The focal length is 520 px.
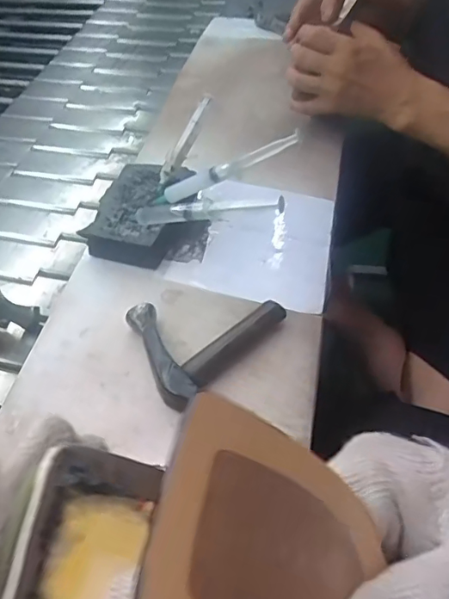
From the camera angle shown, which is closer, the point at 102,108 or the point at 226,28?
the point at 102,108

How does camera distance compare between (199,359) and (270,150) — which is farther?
(270,150)

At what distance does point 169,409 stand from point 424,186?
28.06 inches

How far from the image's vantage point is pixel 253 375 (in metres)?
0.432

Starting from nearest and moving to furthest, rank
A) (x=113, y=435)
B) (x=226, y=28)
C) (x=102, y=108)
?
(x=113, y=435) < (x=102, y=108) < (x=226, y=28)

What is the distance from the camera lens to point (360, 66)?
60.7cm

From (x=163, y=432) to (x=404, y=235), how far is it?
84.2 cm

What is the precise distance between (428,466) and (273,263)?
0.350m

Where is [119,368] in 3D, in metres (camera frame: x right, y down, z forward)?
(-0.093, 0.061, 0.450)

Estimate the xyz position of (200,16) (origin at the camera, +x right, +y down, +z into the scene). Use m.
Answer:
(-0.052, -0.607, 1.109)

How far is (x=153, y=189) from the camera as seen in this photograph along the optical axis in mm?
553

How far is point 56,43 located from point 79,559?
3.615 feet

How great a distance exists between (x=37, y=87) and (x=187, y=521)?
3.122 ft

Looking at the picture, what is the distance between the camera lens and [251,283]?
20.25 inches

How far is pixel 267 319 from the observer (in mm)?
459

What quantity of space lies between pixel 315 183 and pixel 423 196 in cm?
42.8

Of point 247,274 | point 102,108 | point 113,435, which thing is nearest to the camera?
point 113,435

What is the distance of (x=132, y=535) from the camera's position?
15.4 centimetres

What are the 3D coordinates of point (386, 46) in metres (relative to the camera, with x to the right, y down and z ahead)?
(0.186, -0.292, 0.617)

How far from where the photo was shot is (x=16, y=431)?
0.397 m

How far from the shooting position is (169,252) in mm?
545

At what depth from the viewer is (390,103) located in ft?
2.035

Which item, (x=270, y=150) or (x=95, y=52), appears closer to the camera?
(x=270, y=150)
